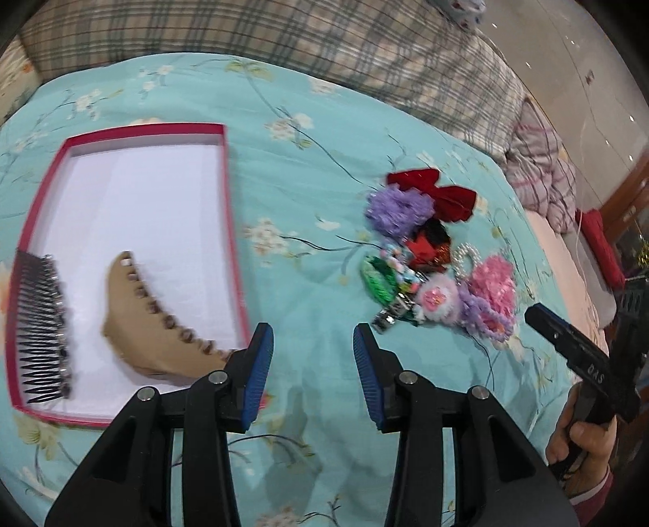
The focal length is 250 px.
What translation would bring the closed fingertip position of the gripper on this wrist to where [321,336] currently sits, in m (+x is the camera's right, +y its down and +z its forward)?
(0.008, 0.026, 0.079)

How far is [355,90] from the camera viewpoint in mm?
407

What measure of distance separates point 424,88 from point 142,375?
67.9cm

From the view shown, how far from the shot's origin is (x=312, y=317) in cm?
21.6

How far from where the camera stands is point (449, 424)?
6.3cm

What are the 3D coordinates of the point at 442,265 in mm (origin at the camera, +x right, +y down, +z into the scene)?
(147, 0, 258)

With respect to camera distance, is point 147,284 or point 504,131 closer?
point 147,284

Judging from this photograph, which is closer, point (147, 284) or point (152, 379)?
point (152, 379)

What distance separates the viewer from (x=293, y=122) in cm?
31.7

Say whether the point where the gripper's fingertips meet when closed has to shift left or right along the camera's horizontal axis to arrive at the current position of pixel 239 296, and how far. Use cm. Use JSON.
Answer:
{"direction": "left", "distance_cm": 5.1}

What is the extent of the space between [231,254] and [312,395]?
12.8cm

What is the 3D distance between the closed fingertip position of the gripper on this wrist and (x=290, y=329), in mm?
75

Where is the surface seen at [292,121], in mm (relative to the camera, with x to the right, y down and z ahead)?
(-29, -207, 316)

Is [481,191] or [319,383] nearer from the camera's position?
[319,383]

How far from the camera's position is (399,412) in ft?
0.22

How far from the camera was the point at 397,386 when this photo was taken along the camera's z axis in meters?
0.07

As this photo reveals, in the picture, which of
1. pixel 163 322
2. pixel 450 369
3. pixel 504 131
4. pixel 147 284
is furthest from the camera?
pixel 504 131

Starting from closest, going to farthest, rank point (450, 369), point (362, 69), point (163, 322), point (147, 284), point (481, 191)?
point (163, 322), point (147, 284), point (450, 369), point (362, 69), point (481, 191)

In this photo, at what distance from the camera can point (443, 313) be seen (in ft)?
0.73

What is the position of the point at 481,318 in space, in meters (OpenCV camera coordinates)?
(0.177, 0.055, 0.216)

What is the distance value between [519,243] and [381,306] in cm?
41.0

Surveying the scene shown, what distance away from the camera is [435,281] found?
0.23 metres

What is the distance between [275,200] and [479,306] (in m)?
0.24

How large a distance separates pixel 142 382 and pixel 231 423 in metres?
0.12

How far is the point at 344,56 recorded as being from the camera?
34.5cm

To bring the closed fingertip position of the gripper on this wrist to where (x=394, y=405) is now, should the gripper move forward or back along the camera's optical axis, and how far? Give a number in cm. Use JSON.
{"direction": "back", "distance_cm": 6.2}
